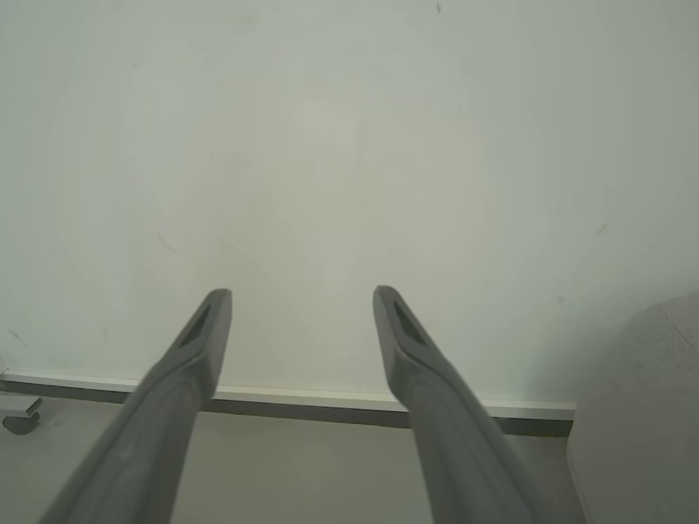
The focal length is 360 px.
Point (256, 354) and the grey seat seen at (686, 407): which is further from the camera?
My answer is point (256, 354).

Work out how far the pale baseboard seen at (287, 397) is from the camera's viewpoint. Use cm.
Somewhere near 59.3 cm.

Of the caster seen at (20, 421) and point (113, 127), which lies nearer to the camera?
Point (113, 127) is the nearer one.

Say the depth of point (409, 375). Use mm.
Estimated at 83 mm.

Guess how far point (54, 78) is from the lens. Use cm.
Somewhere near 43.4 cm.

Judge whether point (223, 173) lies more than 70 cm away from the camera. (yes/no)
No

